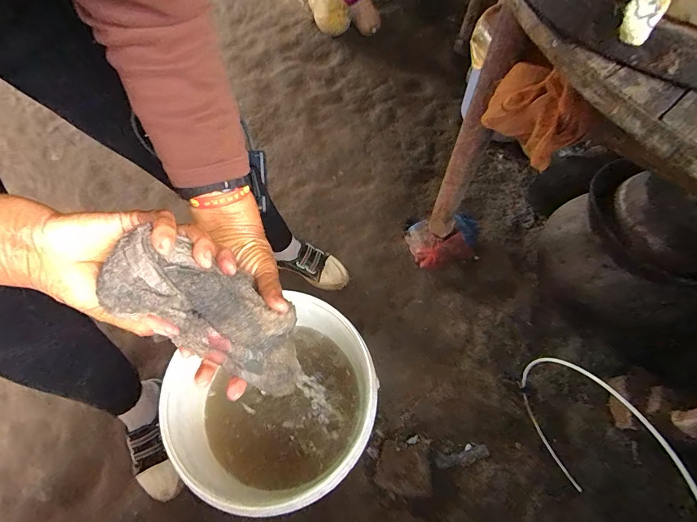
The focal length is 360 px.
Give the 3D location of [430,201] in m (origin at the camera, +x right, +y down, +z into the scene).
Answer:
(0.250, -0.181, 1.088)

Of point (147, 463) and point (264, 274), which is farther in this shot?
point (147, 463)

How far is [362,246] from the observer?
0.990m

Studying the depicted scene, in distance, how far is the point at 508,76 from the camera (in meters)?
0.519

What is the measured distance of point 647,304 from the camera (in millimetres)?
663

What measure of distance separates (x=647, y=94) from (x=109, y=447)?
1.024 metres

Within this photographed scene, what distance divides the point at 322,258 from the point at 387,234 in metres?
0.206

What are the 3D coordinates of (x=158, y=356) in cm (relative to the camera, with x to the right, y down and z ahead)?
(-43.1, 21.6, 80.7)

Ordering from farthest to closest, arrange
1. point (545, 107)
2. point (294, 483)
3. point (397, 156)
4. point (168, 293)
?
point (397, 156), point (294, 483), point (545, 107), point (168, 293)

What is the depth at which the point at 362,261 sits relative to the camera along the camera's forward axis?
96.9 centimetres

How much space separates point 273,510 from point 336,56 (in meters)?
1.451

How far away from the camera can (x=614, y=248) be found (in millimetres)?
669

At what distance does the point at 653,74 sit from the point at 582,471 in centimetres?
76.7

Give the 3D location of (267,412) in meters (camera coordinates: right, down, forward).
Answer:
(-0.134, 0.249, 0.587)

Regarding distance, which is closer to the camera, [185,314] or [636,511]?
[185,314]

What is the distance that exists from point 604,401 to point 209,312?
86.7 centimetres

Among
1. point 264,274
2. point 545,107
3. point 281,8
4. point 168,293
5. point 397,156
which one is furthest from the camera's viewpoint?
point 281,8

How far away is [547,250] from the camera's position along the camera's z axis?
823 mm

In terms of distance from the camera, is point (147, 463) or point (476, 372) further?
point (476, 372)

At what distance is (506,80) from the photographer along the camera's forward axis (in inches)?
20.53

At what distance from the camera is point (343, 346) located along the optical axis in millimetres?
628

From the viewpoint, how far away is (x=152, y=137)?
0.330m

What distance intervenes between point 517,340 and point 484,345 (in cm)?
8.2
